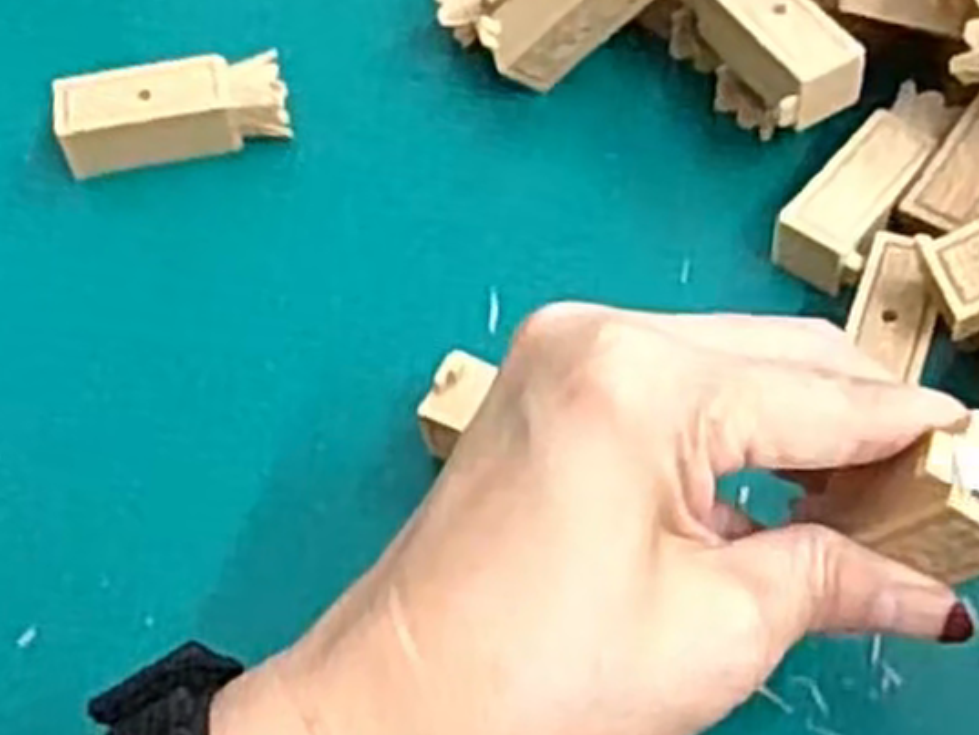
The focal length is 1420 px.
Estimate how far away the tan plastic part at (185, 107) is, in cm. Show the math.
Opposite edges: (51, 133), (287, 90)
Actual size ≈ 6.6 cm
Apparent size = sqrt((287 - 51)^2 + (133 - 90)^2) = 240 px
Depth = focal length * actual size / apparent size = 1420 * 6.6 / 240 = 39.0 cm
